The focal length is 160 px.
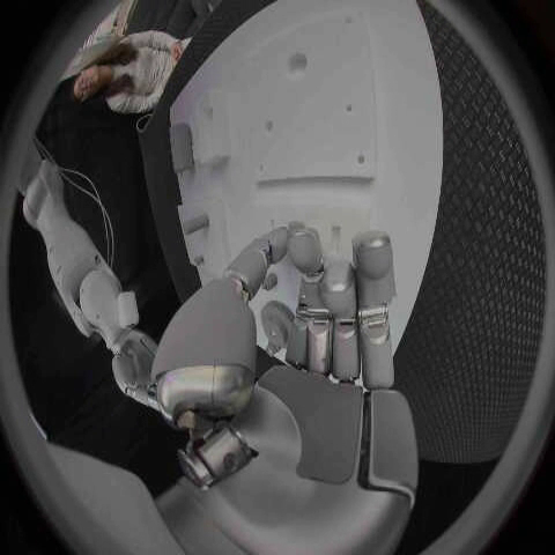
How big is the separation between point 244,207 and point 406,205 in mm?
168

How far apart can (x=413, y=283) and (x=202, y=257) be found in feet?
1.002

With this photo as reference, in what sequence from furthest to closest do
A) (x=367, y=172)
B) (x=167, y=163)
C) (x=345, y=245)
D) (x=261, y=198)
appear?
(x=167, y=163) > (x=261, y=198) > (x=345, y=245) > (x=367, y=172)

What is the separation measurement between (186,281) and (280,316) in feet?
1.232

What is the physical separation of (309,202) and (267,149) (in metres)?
0.059

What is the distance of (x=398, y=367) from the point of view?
0.453 ft

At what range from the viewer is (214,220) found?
209 mm

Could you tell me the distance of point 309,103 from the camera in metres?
0.095

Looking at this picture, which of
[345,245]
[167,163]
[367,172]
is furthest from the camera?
[167,163]

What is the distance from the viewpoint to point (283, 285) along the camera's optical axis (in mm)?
193

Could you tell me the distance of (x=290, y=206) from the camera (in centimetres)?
14.0

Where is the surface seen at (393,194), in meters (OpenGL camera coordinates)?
(0.084, 0.049, -0.092)

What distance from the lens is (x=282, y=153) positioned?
12.4 centimetres

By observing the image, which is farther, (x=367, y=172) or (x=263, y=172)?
(x=263, y=172)

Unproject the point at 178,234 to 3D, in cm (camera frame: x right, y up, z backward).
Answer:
(-26.3, 9.1, -35.2)

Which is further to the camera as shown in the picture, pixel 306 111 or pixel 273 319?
pixel 273 319

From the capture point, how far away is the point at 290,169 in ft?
0.414

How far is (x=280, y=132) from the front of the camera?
118 millimetres

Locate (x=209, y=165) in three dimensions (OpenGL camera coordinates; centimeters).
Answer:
(-10.1, 13.0, -19.3)

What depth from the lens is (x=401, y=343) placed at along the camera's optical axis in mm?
128

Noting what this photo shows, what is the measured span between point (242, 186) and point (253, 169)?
0.101 ft

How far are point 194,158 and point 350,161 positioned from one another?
0.233 m
